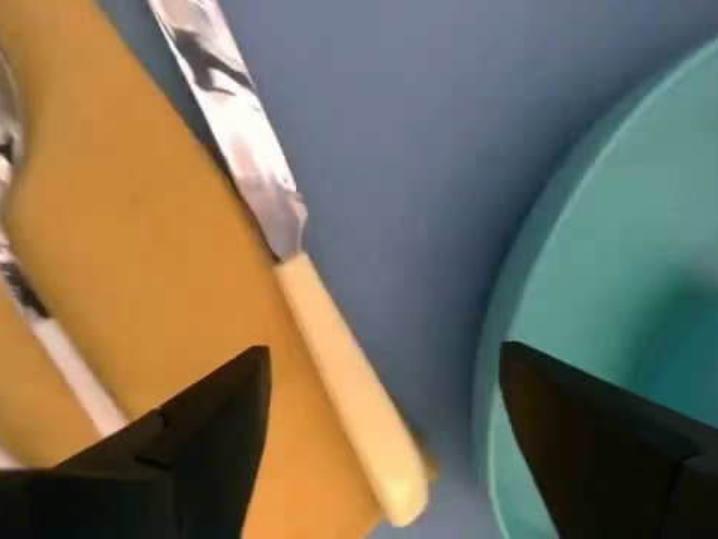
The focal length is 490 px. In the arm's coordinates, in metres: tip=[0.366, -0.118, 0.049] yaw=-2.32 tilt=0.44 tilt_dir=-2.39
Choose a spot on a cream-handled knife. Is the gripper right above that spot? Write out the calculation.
Cream-handled knife: at (332, 360)
Going straight down, the gripper lands at: (323, 304)
Offset right in the picture: about 0.002 m
Offset up in the picture: about -0.016 m
Picture right, in the arm's axes = (cos(yaw), sin(yaw)) = (cos(-2.32), sin(-2.32)) = (-0.681, -0.732)
Picture up, in the arm's axes = (-sin(yaw), cos(yaw)) = (0.732, -0.681)
Move = offset right * picture right + offset up * picture up = 0.002 * (-0.681, -0.732) + (-0.016) * (0.732, -0.681) = (-0.013, 0.009) m
Target = tip + move = (0.366, -0.118) + (-0.013, 0.009) = (0.353, -0.109) m
Length of the move = sqrt((-0.013)^2 + 0.009^2) = 0.016 m
Lined up (within 0.02 m)? 0.016 < 0.02, so yes
